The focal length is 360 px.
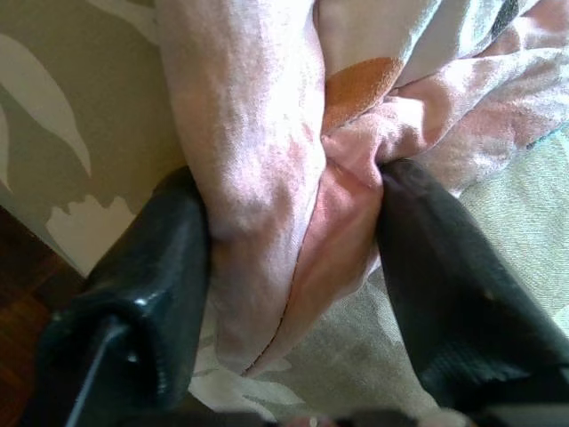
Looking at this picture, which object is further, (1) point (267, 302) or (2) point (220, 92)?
(1) point (267, 302)

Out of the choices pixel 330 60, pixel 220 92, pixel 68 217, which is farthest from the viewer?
pixel 68 217

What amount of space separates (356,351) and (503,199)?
0.206 feet

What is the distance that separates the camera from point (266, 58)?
63mm

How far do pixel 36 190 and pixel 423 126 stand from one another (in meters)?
0.11

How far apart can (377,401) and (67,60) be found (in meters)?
0.13

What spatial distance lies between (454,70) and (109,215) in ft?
0.33

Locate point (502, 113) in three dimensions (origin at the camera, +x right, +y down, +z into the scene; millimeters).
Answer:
(62, -27, 99)

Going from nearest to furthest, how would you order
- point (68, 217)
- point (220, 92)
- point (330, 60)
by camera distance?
point (220, 92) → point (330, 60) → point (68, 217)

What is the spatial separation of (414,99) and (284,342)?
7.3 cm

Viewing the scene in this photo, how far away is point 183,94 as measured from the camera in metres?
0.06

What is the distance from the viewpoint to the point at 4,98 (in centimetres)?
8.9

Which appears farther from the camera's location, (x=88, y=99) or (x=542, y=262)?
(x=542, y=262)

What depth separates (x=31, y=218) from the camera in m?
0.10

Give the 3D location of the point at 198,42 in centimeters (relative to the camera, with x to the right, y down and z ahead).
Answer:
(-1.4, -2.8, 5.9)

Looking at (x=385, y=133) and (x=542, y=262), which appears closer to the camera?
(x=385, y=133)

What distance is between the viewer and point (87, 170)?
0.10m

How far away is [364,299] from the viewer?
99 millimetres

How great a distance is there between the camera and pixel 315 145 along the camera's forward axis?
0.08 meters

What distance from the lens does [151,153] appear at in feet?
0.29

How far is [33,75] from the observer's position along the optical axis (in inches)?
3.38

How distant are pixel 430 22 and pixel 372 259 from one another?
0.193 feet

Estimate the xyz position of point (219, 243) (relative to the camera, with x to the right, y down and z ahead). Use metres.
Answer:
(-0.014, 0.007, 0.079)
